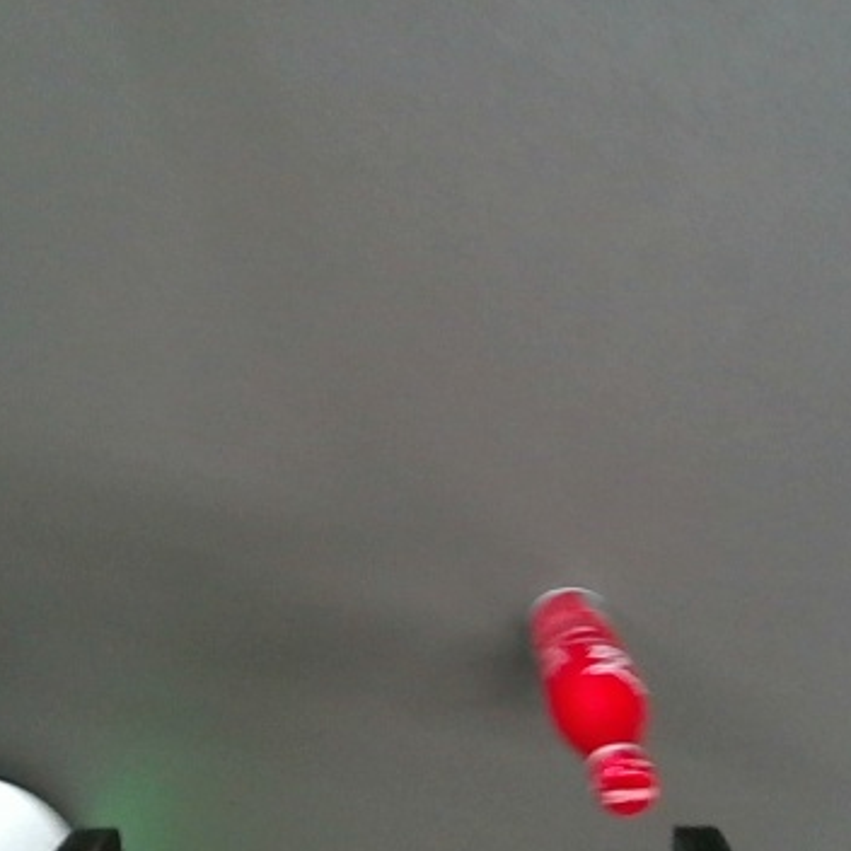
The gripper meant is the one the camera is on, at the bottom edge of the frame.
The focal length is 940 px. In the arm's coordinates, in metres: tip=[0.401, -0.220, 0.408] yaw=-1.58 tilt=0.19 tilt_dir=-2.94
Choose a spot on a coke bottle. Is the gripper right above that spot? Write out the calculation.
Coke bottle: at (595, 695)
Where the gripper would land: (402, 394)
Error right in the picture ~ 0.093 m
Error up in the picture ~ -0.130 m
Picture right, in the arm's axes = (cos(yaw), sin(yaw)) = (cos(-1.58), sin(-1.58)) = (-0.009, -1.000)
Picture up, in the arm's axes = (-sin(yaw), cos(yaw)) = (1.000, -0.009)
Move = error right * picture right + error up * picture up = 0.093 * (-0.009, -1.000) + (-0.130) * (1.000, -0.009) = (-0.131, -0.092) m
Target = tip + move = (0.401, -0.220) + (-0.131, -0.092) = (0.270, -0.312) m
Distance to move = sqrt((-0.131)**2 + (-0.092)**2) = 0.160 m
Lined up (within 0.02 m)? 0.160 >= 0.02, so no
